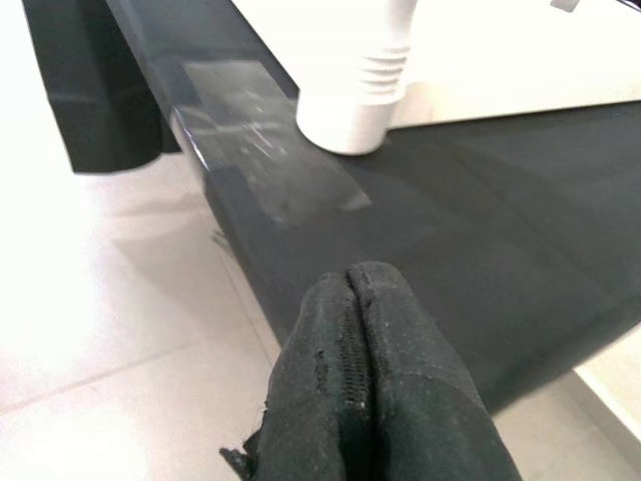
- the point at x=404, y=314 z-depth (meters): 0.071
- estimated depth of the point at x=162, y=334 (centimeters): 83.9
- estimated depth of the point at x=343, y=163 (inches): 8.5
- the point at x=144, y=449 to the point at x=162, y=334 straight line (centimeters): 21.9
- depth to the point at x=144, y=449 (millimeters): 706
